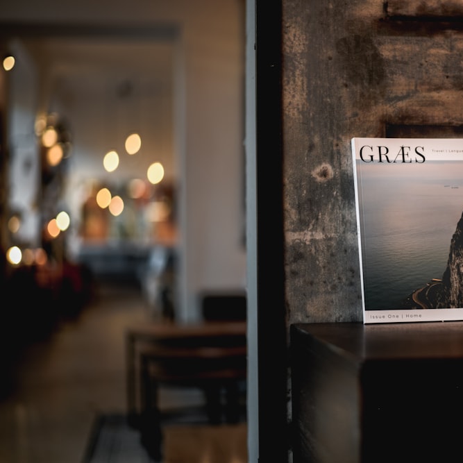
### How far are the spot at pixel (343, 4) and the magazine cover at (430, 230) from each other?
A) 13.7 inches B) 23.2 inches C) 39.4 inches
A

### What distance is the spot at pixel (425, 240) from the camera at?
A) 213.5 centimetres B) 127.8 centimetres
B

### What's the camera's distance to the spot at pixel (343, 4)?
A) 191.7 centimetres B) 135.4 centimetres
B

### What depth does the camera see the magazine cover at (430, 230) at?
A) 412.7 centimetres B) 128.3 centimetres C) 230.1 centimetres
B

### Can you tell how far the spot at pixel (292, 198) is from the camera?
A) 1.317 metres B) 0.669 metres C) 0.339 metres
A

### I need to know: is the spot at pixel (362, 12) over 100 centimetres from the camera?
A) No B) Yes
B

